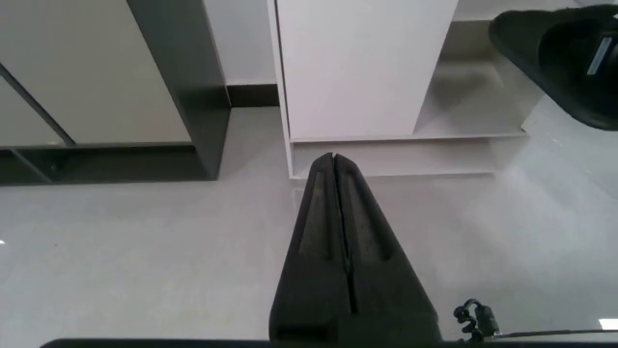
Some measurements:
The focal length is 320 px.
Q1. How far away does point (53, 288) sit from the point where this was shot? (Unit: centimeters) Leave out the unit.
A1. 57.4

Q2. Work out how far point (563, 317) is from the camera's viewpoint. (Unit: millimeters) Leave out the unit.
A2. 533

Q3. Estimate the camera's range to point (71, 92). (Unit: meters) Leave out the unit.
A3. 0.489

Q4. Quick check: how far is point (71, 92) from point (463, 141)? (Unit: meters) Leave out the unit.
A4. 0.747

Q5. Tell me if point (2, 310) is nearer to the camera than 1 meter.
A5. Yep.

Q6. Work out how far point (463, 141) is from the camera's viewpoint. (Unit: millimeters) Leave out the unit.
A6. 695

